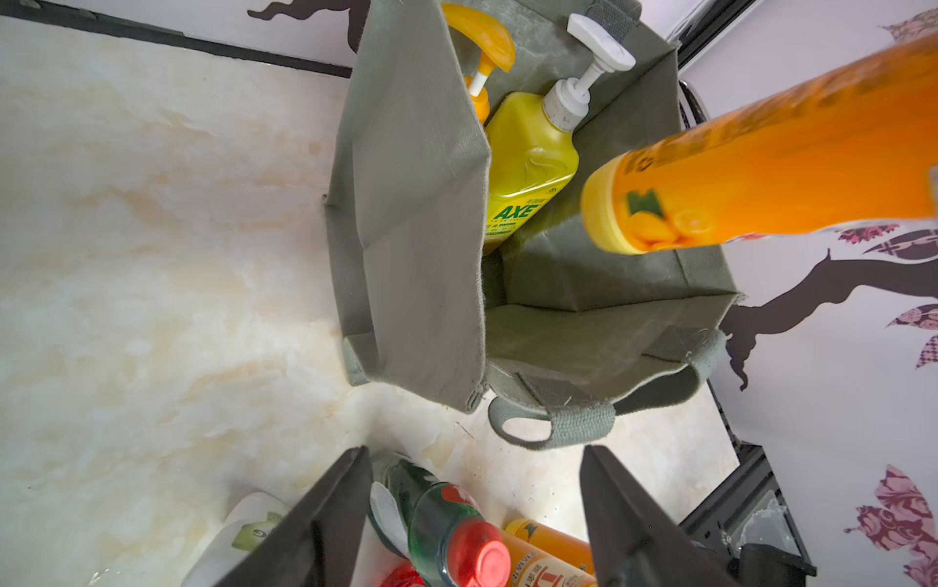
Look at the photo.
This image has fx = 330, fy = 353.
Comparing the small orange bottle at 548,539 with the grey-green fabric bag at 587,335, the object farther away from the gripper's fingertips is the small orange bottle.
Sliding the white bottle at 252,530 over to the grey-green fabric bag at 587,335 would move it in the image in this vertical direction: up.
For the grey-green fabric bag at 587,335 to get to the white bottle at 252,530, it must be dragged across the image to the left.
